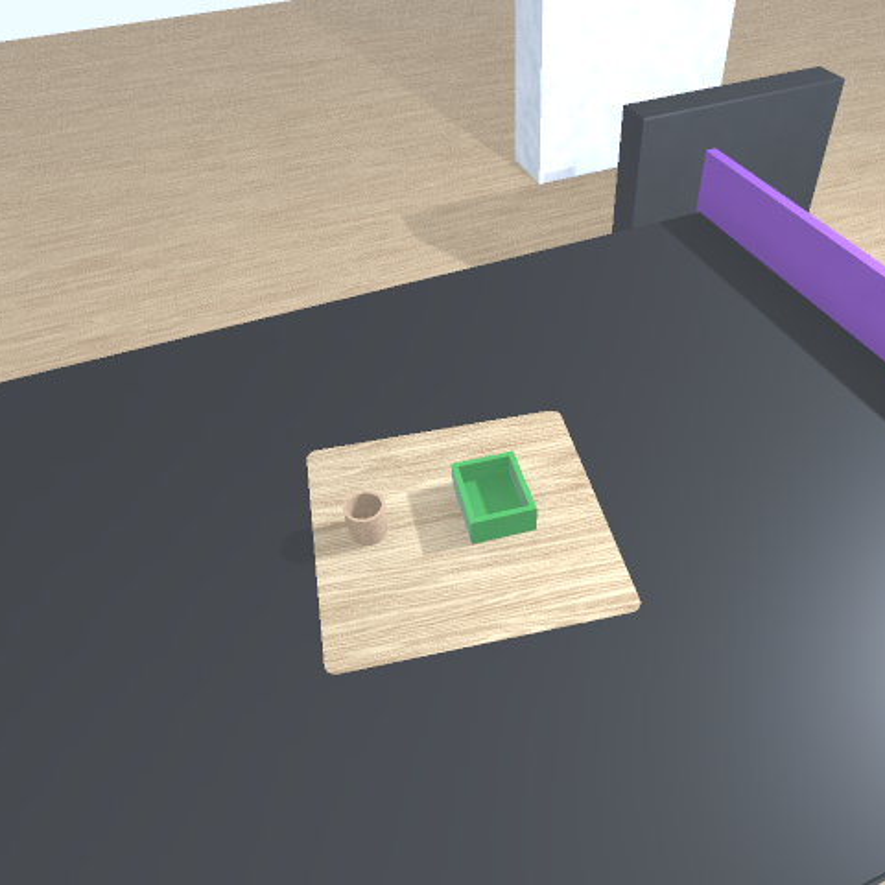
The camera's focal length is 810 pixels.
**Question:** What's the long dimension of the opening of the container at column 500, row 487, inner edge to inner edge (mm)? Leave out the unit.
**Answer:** 85

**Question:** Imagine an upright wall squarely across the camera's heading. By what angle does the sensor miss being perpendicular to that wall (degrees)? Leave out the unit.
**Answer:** 46

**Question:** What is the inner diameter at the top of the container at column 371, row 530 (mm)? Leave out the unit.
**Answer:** 40

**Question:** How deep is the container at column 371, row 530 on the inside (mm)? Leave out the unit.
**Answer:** 38

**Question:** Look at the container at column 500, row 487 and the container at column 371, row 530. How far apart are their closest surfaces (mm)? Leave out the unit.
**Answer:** 89

